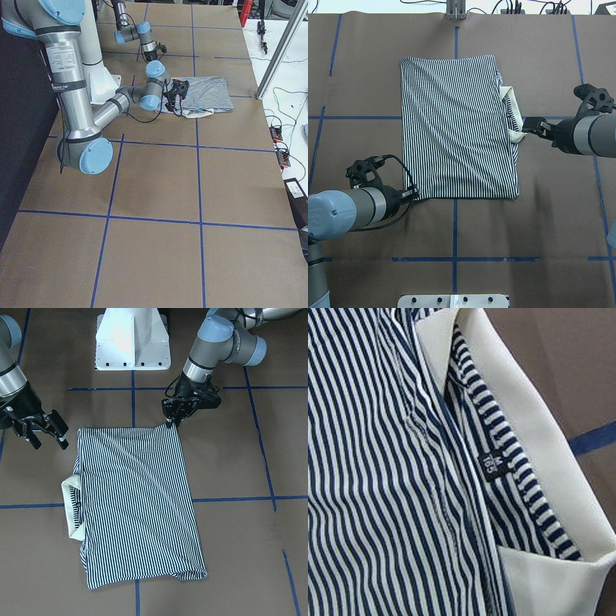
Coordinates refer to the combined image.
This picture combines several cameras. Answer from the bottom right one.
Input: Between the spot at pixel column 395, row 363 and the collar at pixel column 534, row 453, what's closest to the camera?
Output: The collar at pixel column 534, row 453 is nearer the lens.
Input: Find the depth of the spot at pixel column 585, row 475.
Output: About 28.5 cm.
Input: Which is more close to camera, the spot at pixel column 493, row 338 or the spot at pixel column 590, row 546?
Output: The spot at pixel column 590, row 546, by the look of it.
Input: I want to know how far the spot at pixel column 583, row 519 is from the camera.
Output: Roughly 26.9 cm.
